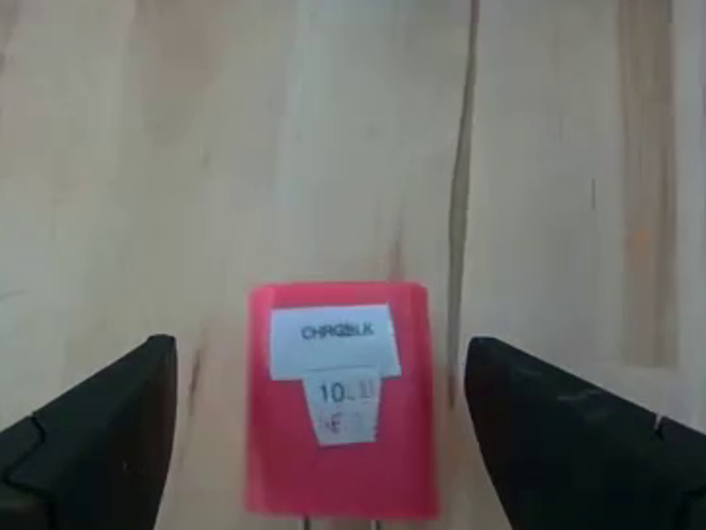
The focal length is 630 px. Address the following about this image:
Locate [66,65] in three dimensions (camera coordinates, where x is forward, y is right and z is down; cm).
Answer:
(15.1, -7.3, -5.1)

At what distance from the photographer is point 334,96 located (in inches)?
5.83

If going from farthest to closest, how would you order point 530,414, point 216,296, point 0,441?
point 216,296
point 530,414
point 0,441

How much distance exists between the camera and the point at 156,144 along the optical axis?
146 mm

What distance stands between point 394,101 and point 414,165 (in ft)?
0.05

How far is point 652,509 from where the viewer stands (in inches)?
2.67

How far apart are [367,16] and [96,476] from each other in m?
0.12

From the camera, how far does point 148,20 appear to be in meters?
0.15

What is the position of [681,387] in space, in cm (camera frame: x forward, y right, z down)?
(13.2, 6.3, 2.4)

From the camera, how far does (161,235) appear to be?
0.14 meters

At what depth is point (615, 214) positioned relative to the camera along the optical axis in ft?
0.46

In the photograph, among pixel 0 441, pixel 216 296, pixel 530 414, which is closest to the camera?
pixel 0 441

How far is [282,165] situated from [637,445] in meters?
0.10

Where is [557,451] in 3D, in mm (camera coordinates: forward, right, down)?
(83, 25, 23)

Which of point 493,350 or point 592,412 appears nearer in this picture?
point 592,412

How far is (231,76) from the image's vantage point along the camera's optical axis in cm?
15.0

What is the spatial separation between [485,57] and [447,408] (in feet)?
0.26

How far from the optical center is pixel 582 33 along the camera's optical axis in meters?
0.15

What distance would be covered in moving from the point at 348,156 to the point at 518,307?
0.05m

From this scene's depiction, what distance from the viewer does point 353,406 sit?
9.9 cm

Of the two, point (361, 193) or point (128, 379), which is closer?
point (128, 379)

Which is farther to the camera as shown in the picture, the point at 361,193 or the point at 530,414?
the point at 361,193

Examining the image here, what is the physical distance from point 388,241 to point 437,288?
0.047 ft
